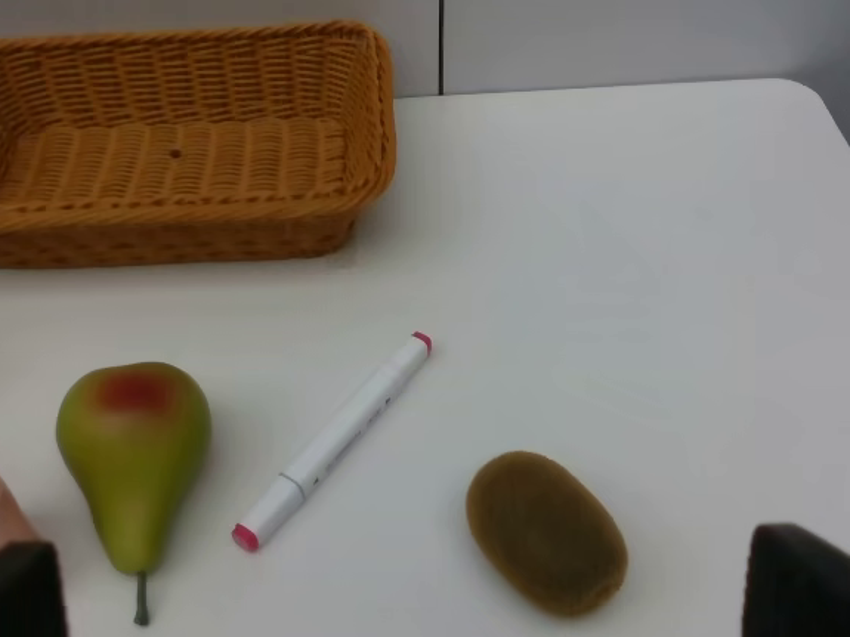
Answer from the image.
[request] Estimate how far the kiwi sits to the left or right of the gripper tips. Measure in centimetres. Write numbers in words.
[reply] Right: seven centimetres.
[request] How far away from the viewer does the kiwi sit, in centimetres? Write numbers in words.
[reply] Thirty-seven centimetres.
